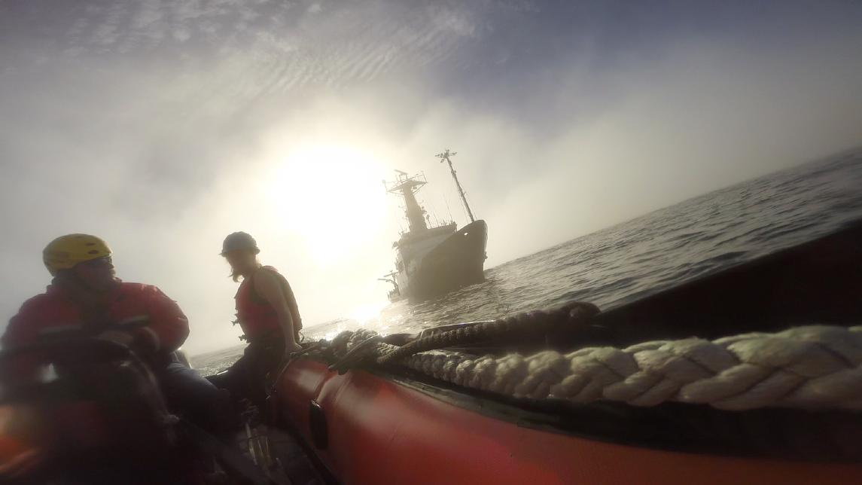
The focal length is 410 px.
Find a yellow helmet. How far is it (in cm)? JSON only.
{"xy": [72, 251], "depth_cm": 175.3}
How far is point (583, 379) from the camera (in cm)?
86.1
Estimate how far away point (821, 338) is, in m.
0.702
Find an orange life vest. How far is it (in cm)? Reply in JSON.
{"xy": [257, 309], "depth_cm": 264.3}
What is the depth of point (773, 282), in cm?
149.2
